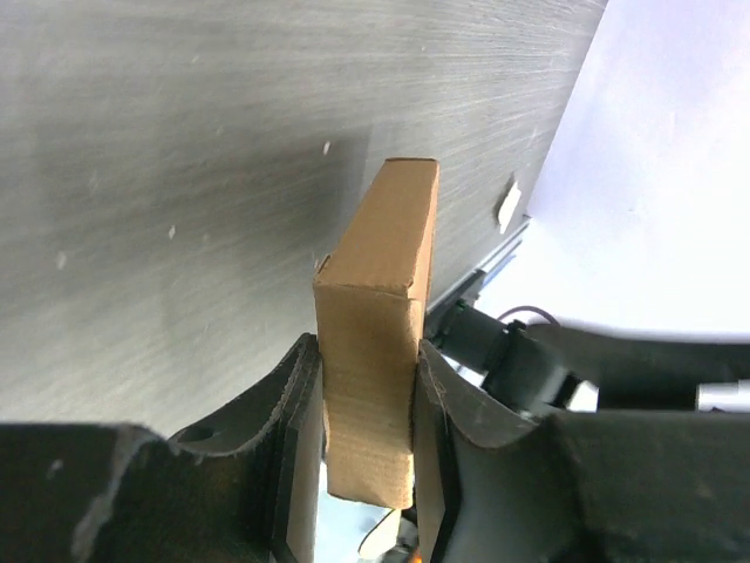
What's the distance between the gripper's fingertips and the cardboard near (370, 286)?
Close to 40mm.
